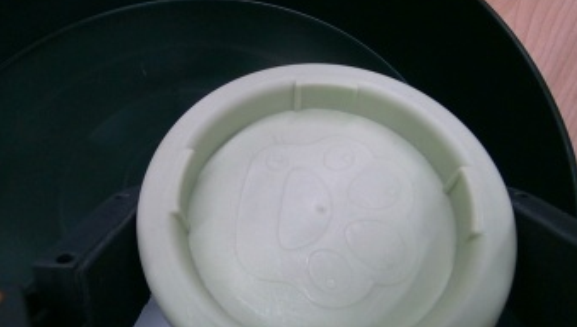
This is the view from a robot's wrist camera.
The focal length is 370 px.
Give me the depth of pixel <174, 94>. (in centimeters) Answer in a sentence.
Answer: That's 20.7 cm.
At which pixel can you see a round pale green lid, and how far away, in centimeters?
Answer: <327, 222>, 8.2 cm
